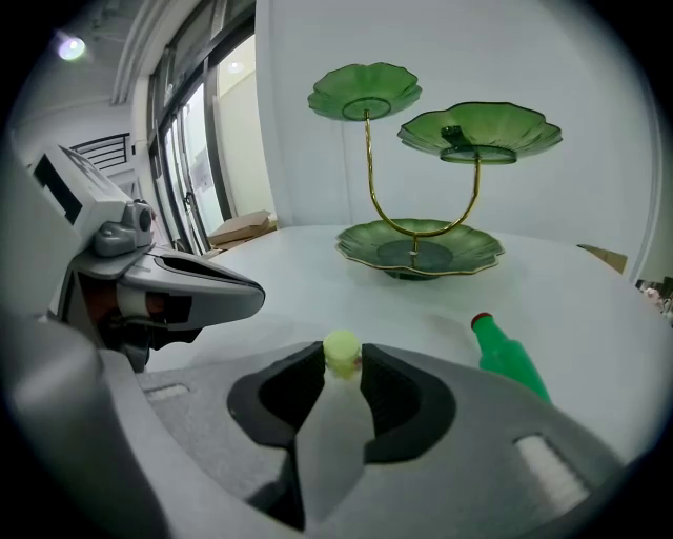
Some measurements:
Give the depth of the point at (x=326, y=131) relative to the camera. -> I'd say 19.6 inches.
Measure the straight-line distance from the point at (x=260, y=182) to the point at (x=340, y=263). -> It's about 45.4 inches.
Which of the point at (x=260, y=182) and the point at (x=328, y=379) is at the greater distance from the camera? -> I think the point at (x=260, y=182).
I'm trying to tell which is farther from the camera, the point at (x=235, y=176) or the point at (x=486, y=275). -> Farther: the point at (x=235, y=176)
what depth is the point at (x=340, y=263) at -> Around 11.1 inches.
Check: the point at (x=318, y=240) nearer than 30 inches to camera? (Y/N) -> Y
